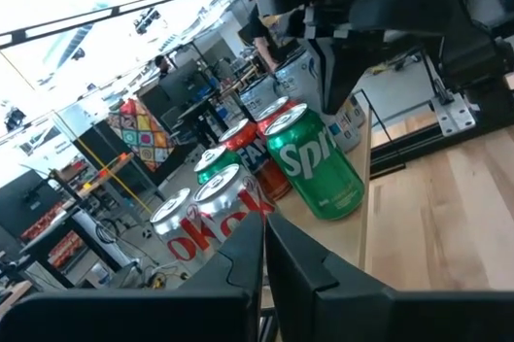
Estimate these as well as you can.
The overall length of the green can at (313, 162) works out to thirteen centimetres.
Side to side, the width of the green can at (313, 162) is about six centimetres.
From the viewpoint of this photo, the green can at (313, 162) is thirty-one centimetres away.
